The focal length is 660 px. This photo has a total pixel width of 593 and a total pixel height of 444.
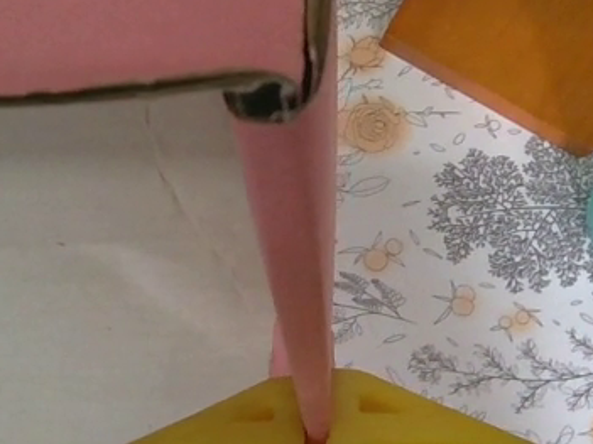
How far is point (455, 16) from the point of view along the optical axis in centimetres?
32.4

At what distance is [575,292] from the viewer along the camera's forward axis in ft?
1.086

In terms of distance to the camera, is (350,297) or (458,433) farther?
(350,297)

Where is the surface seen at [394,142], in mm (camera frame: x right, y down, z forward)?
(50, -41, 334)

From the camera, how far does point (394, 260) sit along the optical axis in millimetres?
329

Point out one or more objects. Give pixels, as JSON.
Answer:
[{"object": "pink side wall", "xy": [299, 210]}]

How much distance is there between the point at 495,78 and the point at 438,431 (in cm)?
27.8

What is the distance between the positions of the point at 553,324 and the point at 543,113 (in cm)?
10.4

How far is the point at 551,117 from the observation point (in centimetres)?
32.1

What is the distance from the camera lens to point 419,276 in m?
0.329

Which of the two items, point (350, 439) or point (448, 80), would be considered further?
point (448, 80)

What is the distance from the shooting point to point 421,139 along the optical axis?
0.335m

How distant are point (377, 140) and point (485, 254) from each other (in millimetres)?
78

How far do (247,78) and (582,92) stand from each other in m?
0.317

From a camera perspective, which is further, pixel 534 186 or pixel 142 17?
pixel 534 186

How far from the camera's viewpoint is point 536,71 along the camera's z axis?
0.323 m

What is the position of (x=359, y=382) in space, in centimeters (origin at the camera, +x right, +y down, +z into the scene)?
(0.8, 2.1, 8.8)

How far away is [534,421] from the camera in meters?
0.324
